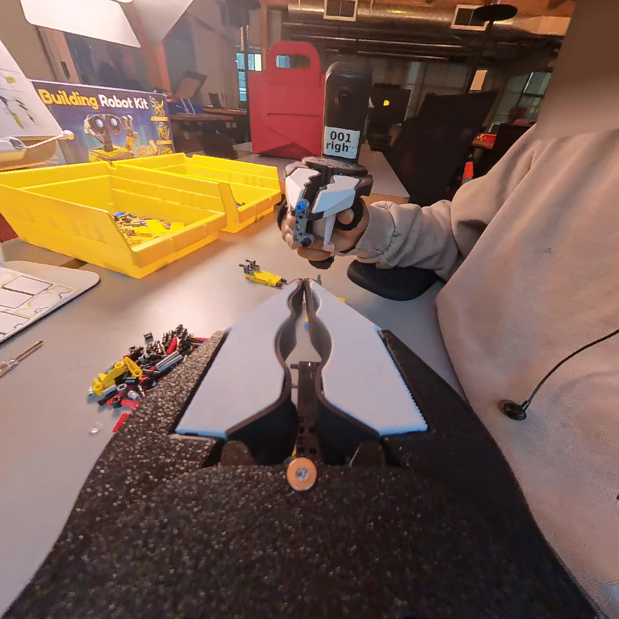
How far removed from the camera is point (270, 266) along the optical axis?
17.65 inches

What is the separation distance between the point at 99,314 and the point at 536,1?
286.14 inches

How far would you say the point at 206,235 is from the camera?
0.461 metres

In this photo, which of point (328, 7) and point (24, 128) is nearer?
point (24, 128)

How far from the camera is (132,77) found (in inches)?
21.93

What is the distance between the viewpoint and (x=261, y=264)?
1.482 feet

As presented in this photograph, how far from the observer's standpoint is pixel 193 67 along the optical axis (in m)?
2.977

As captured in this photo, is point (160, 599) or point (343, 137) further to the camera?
point (343, 137)

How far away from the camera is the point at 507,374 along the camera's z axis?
224mm

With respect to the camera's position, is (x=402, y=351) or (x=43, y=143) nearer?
(x=402, y=351)

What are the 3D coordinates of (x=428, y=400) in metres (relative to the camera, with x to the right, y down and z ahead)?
(0.033, 0.025, 0.072)

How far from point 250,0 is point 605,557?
4.756m

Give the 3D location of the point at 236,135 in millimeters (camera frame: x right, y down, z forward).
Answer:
(-599, -1422, 2123)

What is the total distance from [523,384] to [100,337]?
0.414 m

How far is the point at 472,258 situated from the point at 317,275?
222mm

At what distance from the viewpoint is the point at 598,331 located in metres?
0.176

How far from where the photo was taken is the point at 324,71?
465.0 cm

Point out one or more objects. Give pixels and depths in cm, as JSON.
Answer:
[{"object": "red carrier", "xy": [288, 100], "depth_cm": 90.3}, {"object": "grey table", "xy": [187, 308], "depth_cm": 34.2}, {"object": "small yellow assembly", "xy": [262, 275], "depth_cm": 41.1}, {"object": "blue pin", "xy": [301, 205], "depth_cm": 18.5}, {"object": "grey beam", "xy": [300, 224], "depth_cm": 19.5}, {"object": "kit box", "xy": [100, 124], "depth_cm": 51.5}]
